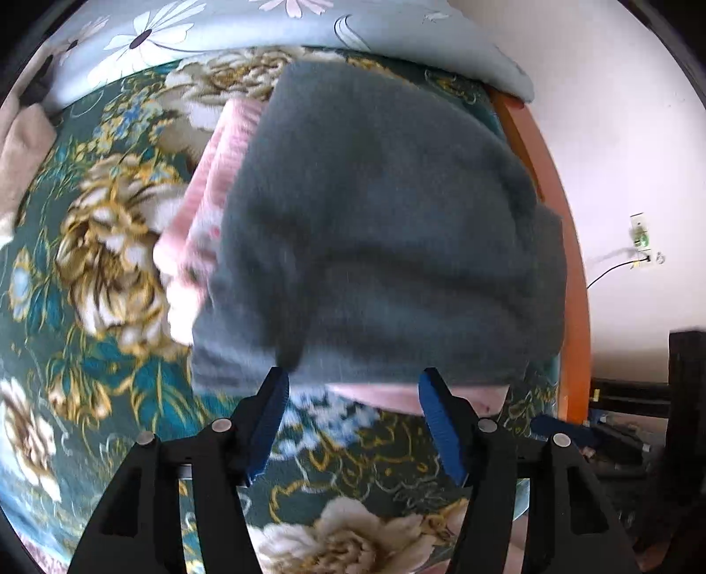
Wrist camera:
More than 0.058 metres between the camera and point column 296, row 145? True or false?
true

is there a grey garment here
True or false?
true

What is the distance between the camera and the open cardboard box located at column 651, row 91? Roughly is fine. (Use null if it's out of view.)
null

